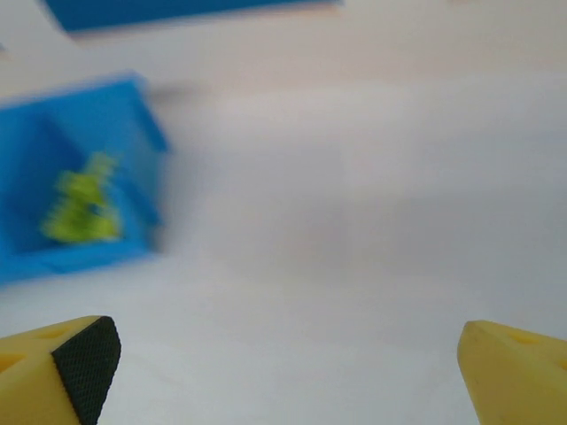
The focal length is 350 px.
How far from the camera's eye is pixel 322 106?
0.540 meters

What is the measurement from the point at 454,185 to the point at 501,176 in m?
0.058

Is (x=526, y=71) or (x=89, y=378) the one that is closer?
(x=89, y=378)

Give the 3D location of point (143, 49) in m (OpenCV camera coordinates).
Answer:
(-0.216, -0.256, 0.540)

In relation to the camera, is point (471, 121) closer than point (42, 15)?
Yes

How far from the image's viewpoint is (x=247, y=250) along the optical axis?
1.349 feet

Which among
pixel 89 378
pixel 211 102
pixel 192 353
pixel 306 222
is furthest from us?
pixel 211 102

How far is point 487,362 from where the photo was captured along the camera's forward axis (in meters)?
0.082

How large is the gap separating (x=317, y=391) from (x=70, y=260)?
29.3 centimetres

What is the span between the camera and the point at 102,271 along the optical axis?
42.5 cm

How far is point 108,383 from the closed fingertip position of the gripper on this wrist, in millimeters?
49

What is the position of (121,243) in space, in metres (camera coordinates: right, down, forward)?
(-0.170, 0.033, 0.368)

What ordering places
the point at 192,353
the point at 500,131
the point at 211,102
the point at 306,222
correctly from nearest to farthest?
the point at 192,353
the point at 306,222
the point at 500,131
the point at 211,102

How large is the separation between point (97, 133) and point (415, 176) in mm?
453

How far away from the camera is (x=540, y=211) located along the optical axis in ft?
1.250

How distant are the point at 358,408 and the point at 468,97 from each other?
1.453ft

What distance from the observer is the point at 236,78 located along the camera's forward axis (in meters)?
0.568

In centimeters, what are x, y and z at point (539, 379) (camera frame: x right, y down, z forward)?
(4.9, 3.2, 6.6)

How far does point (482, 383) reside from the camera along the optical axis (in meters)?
0.084

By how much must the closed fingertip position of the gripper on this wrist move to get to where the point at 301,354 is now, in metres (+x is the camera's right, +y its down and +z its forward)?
(0.018, 0.103, 0.239)

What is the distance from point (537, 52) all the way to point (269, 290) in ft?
1.649

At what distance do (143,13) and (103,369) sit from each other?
542 millimetres

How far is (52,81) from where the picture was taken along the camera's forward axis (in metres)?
0.606

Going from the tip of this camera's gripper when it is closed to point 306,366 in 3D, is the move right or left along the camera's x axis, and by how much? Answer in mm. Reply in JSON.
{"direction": "right", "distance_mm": 22}

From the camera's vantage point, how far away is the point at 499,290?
0.339m

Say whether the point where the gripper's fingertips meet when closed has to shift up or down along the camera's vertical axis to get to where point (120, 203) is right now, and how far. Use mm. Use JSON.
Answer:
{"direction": "up", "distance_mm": 43}
